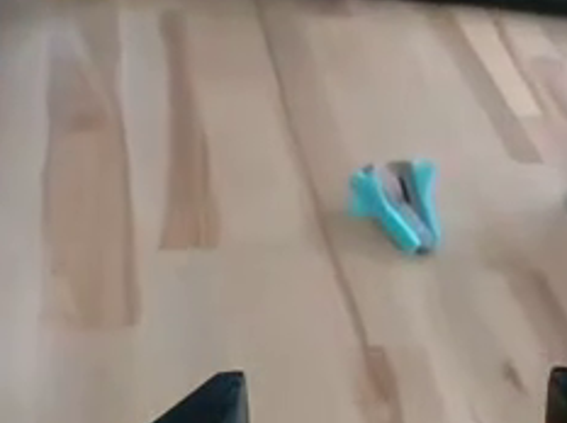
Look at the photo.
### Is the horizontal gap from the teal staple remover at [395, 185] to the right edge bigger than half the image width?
no

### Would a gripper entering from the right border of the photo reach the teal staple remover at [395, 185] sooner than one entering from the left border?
yes

